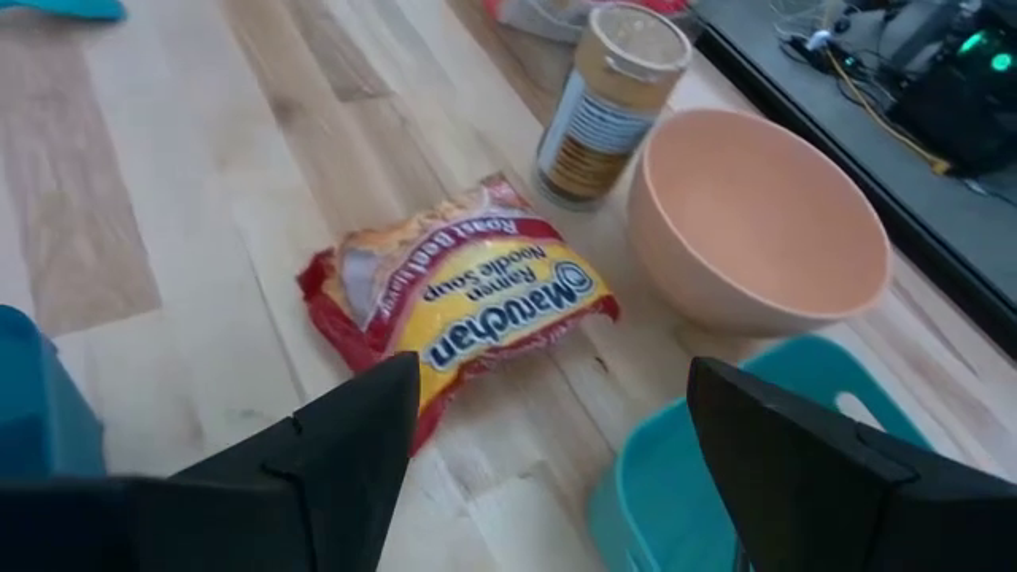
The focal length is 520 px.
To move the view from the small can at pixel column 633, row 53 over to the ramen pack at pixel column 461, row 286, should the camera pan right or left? left
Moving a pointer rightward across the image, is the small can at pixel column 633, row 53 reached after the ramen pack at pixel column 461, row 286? yes
